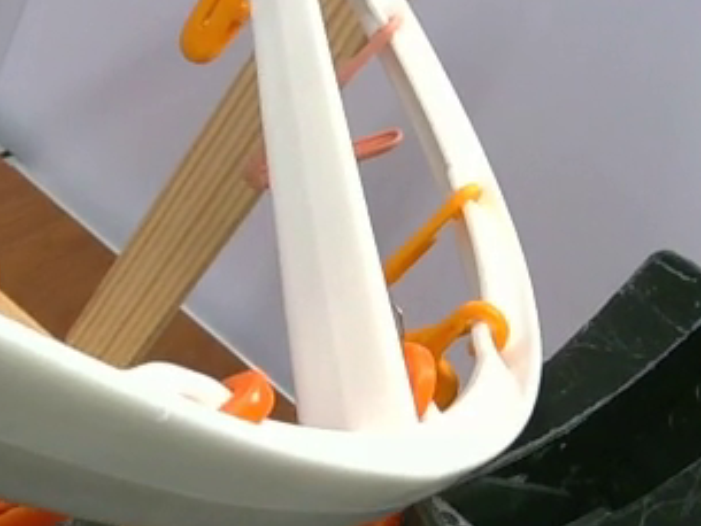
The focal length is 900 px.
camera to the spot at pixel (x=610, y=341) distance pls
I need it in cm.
Approximately 18.3 centimetres.
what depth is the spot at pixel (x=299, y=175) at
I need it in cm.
Approximately 15.0 centimetres.
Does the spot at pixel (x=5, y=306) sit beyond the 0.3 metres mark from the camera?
Yes.
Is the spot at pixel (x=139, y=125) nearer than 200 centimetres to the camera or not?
Yes.
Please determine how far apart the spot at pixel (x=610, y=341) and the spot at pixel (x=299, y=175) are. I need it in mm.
Approximately 75 millimetres.
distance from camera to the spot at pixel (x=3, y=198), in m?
Approximately 0.807 metres.
